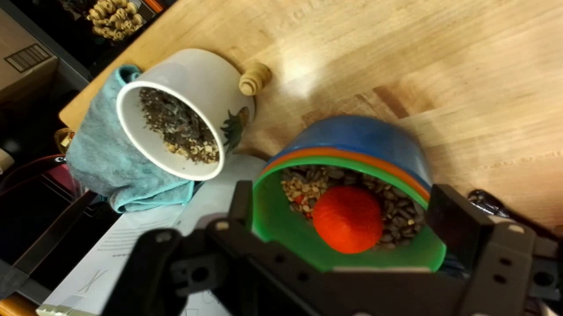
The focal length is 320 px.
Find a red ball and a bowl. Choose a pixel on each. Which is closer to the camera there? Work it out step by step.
Red ball: pixel (347, 219), depth ≈ 20.0 cm
Bowl: pixel (282, 232), depth ≈ 23.4 cm
Comparison: 20.0 < 23.4
Answer: red ball
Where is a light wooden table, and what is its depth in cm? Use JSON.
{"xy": [484, 96], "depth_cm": 17.3}
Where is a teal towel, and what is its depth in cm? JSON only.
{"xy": [114, 144], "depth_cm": 32.0}
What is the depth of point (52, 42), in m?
0.746
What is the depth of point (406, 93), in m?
0.189
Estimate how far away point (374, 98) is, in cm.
19.9
